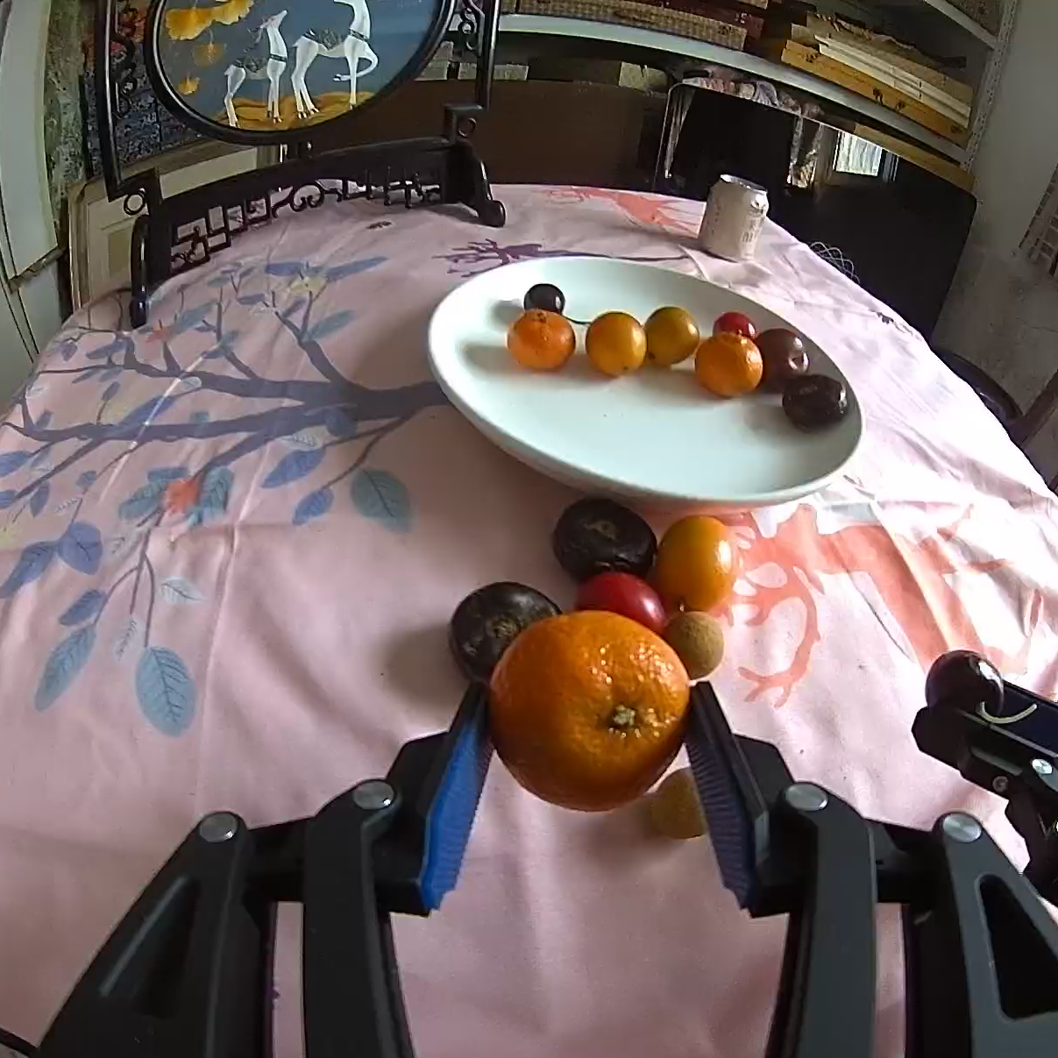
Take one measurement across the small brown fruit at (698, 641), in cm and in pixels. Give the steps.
Real size ≈ 2.3 cm
Endpoints: (680, 612), (715, 667)
Size in the image = √((715 − 680)² + (667 − 612)²) = 65 px
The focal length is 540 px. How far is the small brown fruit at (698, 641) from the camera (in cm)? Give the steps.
Distance = focal length × real size / size in the image = 540 × 2.3 / 65 = 19.1 cm
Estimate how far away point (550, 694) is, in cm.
10.2
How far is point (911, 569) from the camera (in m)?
0.252
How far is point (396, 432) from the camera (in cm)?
25.8
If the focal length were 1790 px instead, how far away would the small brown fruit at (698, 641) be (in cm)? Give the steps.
Distance = focal length × real size / size in the image = 1790 × 2.3 / 65 = 63.3 cm
